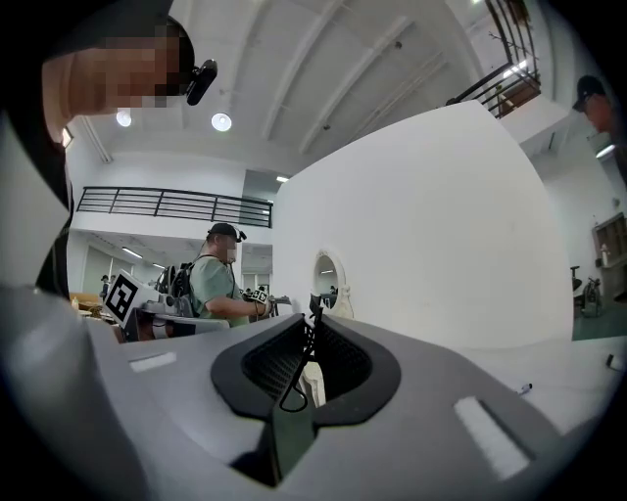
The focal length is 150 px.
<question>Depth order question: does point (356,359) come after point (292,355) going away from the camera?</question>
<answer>no</answer>
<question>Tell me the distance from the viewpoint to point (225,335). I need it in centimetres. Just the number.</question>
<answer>6.8</answer>
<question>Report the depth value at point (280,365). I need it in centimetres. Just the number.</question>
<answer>7.8</answer>
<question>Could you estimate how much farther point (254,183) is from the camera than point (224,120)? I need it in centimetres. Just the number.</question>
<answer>176.4</answer>
